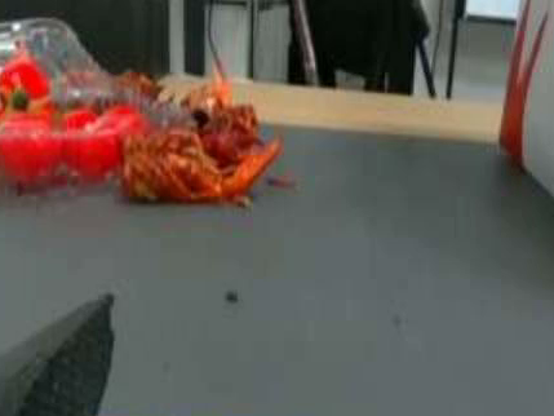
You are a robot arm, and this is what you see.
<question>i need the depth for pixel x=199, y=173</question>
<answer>around 346 millimetres</answer>
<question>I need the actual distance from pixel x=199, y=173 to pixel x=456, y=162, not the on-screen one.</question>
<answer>around 212 millimetres</answer>
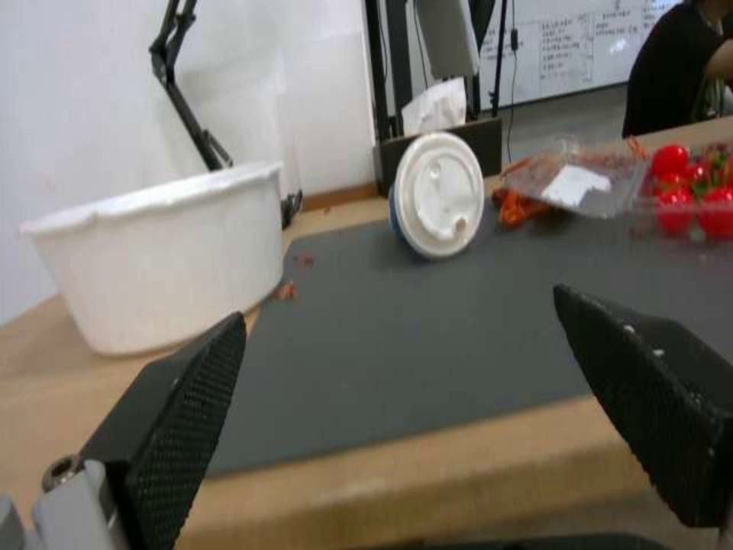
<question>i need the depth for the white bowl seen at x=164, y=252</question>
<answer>around 284 millimetres</answer>
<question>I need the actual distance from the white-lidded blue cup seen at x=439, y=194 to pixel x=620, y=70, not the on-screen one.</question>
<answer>around 2931 millimetres</answer>
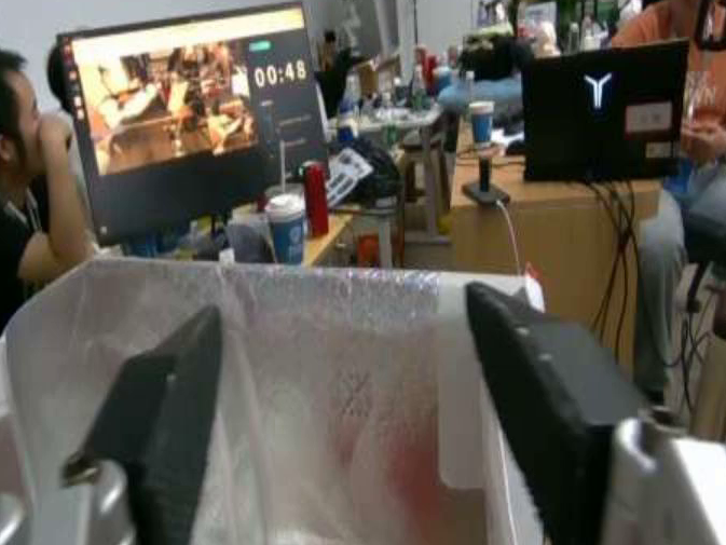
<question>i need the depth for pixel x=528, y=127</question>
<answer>around 1419 millimetres</answer>
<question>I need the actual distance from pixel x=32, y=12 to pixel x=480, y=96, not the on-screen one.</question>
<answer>around 2254 millimetres</answer>
